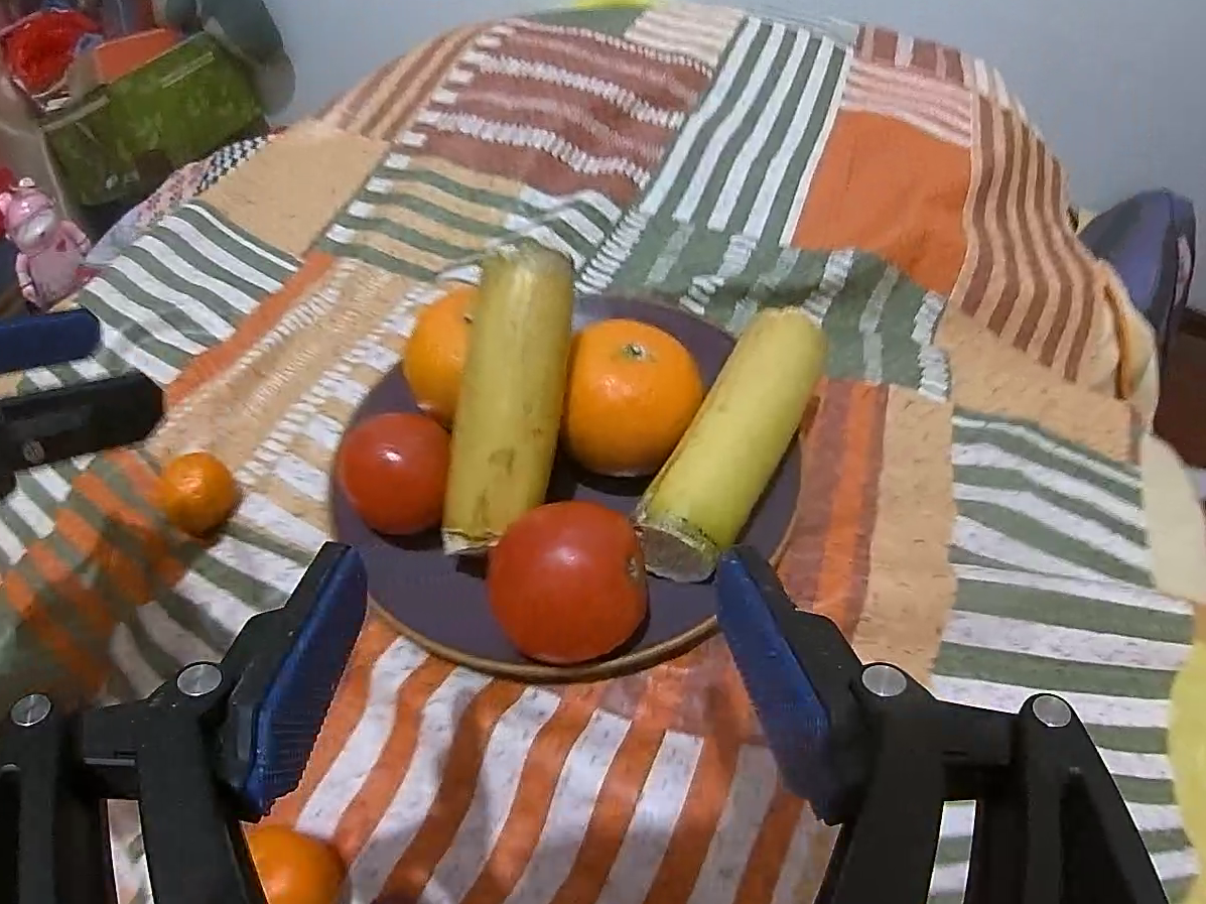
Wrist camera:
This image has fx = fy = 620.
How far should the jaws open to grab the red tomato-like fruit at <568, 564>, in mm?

47

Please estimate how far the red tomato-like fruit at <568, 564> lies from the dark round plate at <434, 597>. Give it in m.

0.069

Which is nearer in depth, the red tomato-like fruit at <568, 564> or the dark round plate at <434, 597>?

red tomato-like fruit

